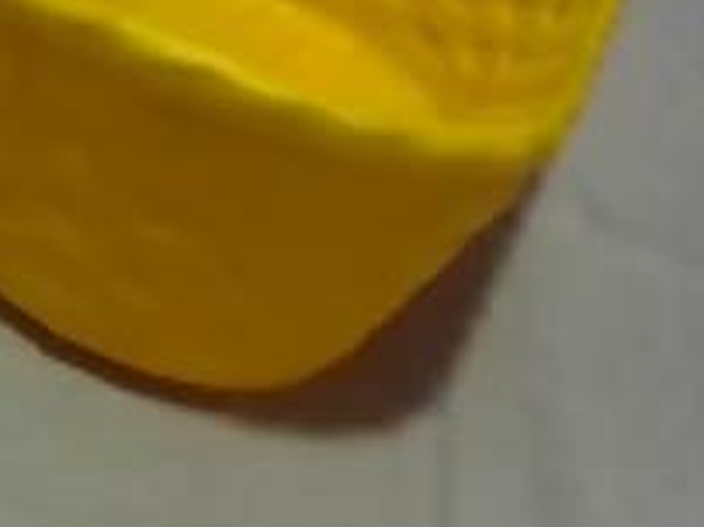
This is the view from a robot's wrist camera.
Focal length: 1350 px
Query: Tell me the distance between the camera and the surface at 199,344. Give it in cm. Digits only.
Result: 32.1
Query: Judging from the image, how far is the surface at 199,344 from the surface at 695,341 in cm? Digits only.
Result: 17.7
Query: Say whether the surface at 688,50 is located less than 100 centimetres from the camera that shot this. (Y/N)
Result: Y
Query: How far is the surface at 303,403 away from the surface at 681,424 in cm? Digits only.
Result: 11.9
